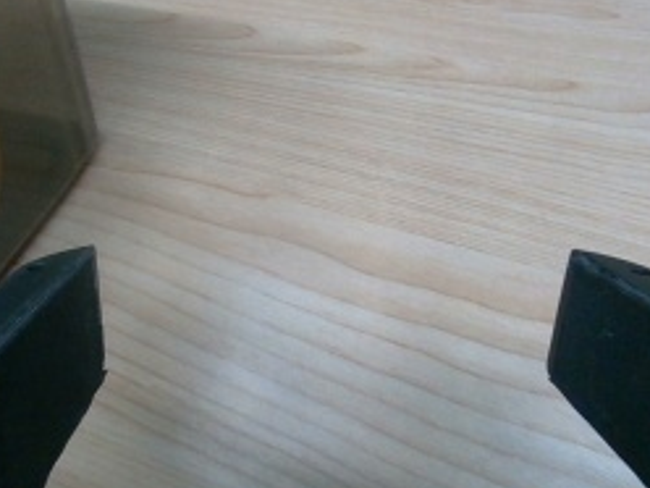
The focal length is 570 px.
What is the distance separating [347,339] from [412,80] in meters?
0.121

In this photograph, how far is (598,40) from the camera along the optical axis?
24.5cm

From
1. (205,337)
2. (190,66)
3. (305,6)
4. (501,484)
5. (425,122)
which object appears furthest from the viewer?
(305,6)

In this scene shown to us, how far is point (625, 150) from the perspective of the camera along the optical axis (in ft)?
0.657

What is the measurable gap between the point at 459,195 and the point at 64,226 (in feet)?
0.419

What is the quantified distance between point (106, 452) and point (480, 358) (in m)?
0.095

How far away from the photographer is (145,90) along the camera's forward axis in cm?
22.5

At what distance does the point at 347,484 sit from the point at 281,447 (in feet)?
0.056

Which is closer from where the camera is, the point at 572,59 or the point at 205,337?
the point at 205,337

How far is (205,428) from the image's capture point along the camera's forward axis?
0.442 ft

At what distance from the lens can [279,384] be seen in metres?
0.143

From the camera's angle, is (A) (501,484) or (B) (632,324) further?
(A) (501,484)

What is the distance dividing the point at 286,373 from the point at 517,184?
99 millimetres

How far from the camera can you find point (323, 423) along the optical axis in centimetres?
13.6

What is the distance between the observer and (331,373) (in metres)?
0.145

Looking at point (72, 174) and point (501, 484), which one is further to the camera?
point (72, 174)

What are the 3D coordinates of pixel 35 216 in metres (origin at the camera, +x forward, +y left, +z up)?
(0.173, 0.092, 0.009)

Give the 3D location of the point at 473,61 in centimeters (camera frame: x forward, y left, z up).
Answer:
(23.6, -5.9, 7.3)

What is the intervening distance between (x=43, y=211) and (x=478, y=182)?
0.141 meters

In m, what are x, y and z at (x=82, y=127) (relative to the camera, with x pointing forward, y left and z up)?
(0.189, 0.083, 0.040)

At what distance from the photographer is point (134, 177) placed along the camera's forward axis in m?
0.193

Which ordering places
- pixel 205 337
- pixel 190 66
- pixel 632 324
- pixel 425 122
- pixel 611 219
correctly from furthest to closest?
1. pixel 190 66
2. pixel 425 122
3. pixel 611 219
4. pixel 205 337
5. pixel 632 324

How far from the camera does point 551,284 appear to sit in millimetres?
164
